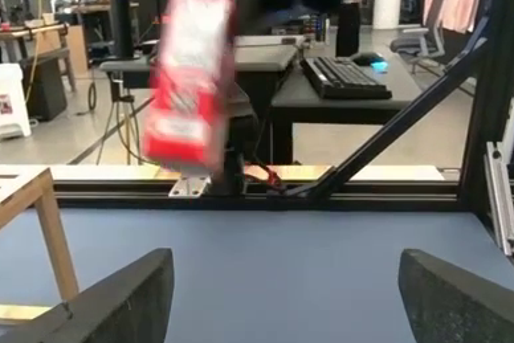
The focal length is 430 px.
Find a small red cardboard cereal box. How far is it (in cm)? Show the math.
Location: (187, 114)
Edge pixels: (155, 74), (227, 83)
Apparent span = sqrt((227 - 155)^2 + (83 - 74)^2) = 73 px
True span ≈ 5.1 cm
Distance = focal length * true span / apparent span = 430 * 5.1 / 73 = 30.0 cm
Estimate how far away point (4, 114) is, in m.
3.584
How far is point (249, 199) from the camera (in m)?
0.638
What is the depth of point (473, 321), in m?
0.076
